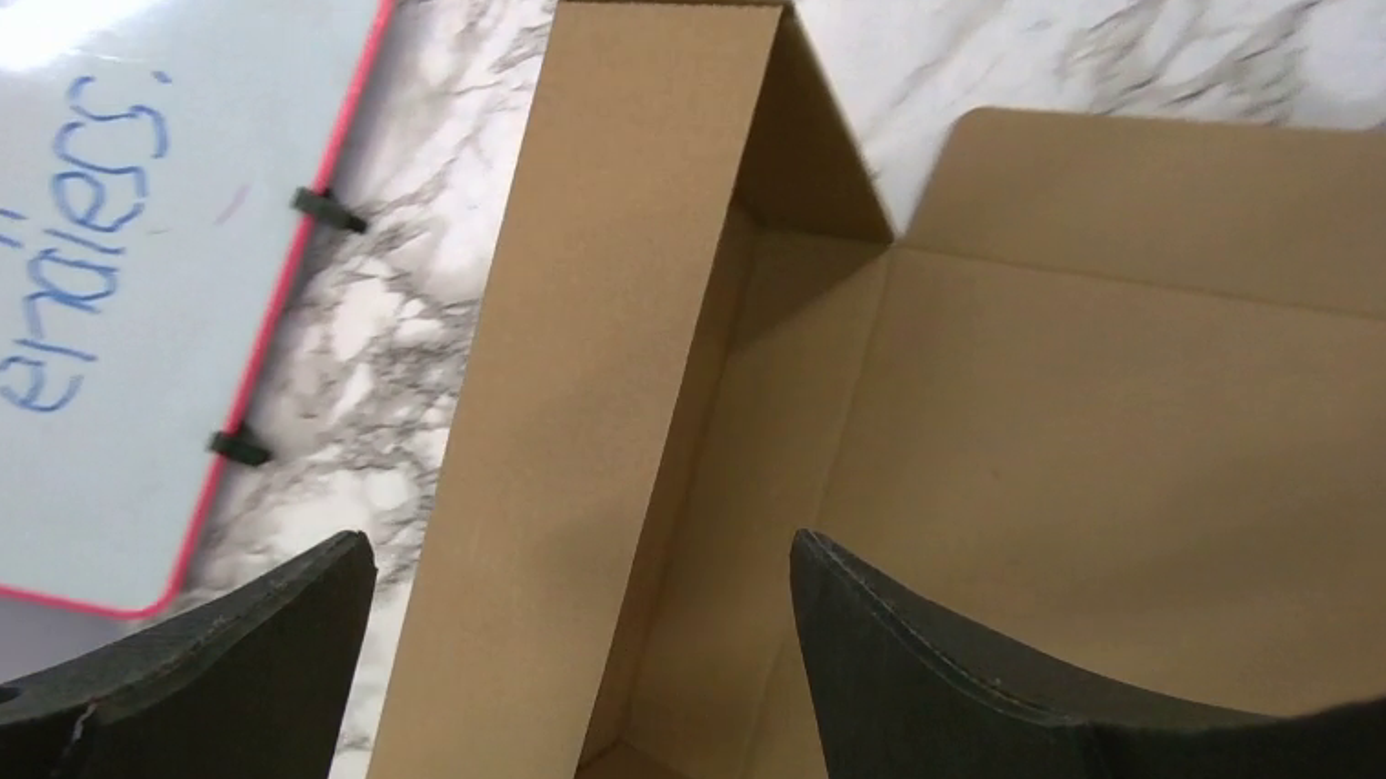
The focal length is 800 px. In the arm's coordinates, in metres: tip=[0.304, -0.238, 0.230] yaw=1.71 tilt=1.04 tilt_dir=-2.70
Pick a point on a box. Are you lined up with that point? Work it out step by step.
Box: pixel (1048, 392)
Going straight down, the gripper lands at: (654, 542)
Gap right in the picture ≈ 0.090 m
Gap up in the picture ≈ 0.054 m
Picture right, in the arm's axes = (cos(yaw), sin(yaw)) = (cos(1.71), sin(1.71)) = (-0.139, 0.990)
Picture up, in the arm's axes = (-sin(yaw), cos(yaw)) = (-0.990, -0.139)
Move = gap right × picture right + gap up × picture up = 0.090 × (-0.139, 0.990) + 0.054 × (-0.990, -0.139) = (-0.066, 0.082) m
Target = tip + move = (0.304, -0.238) + (-0.066, 0.082) = (0.238, -0.156) m
Length of the move = √((-0.066)² + 0.082²) = 0.105 m
Lined up (within 0.02 m)? 0.105 ≥ 0.02, so no
